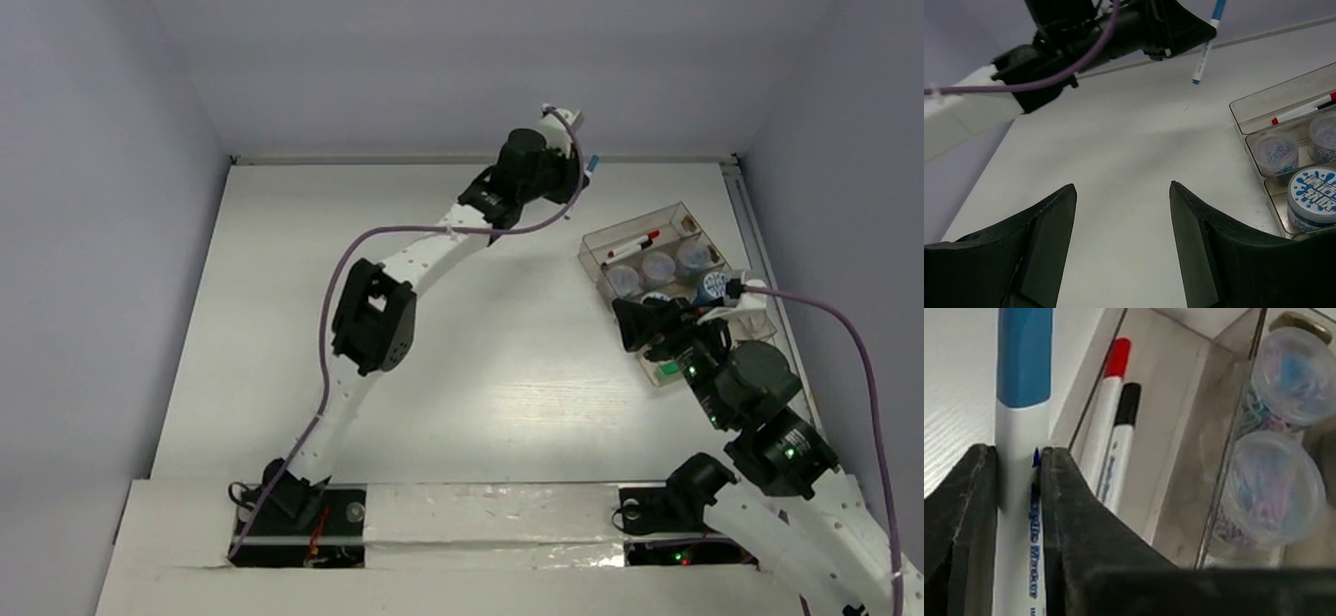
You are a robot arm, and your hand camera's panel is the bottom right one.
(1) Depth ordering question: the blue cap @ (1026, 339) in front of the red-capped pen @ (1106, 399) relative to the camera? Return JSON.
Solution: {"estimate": true}
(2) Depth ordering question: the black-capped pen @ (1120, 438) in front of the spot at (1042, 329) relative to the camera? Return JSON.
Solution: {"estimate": false}
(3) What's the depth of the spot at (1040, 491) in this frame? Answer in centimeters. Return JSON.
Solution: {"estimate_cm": 13.8}
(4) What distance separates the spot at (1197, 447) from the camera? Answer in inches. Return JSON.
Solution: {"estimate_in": 14.2}
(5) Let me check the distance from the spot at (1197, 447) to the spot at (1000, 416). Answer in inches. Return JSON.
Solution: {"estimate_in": 9.2}
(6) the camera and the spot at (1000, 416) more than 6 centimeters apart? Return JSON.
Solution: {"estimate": true}
